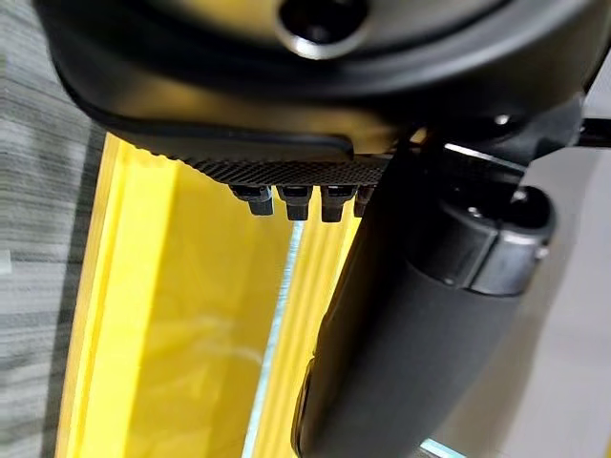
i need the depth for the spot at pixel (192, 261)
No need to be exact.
Around 55cm.
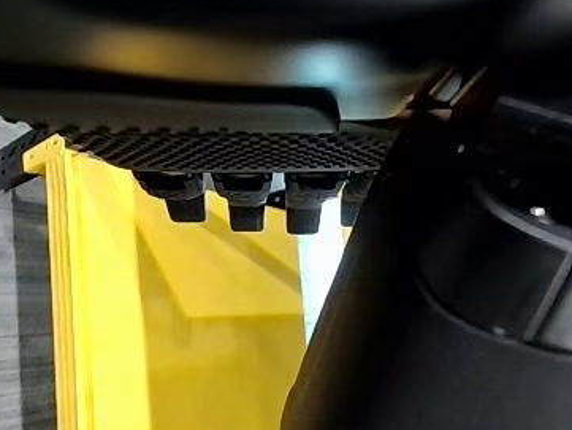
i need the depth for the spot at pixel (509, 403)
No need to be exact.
Around 6cm.
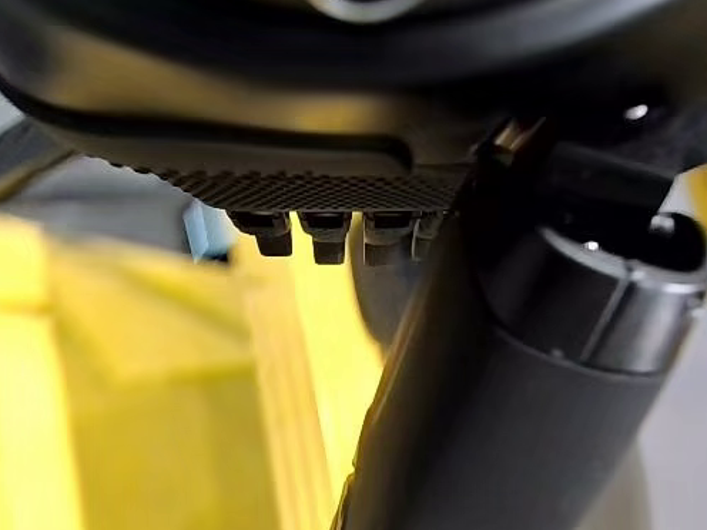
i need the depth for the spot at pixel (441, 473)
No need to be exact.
Around 7cm.
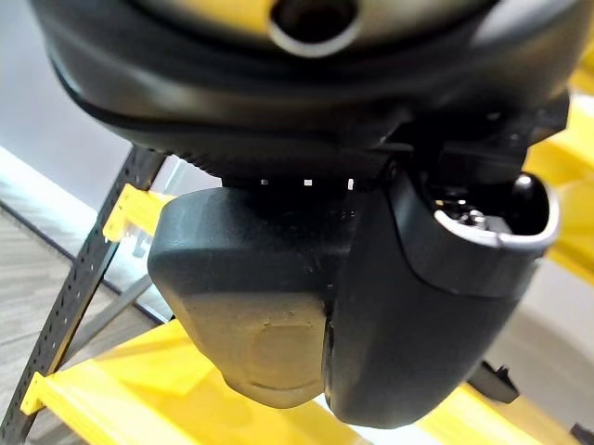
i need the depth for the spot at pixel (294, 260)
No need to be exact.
Around 9cm.
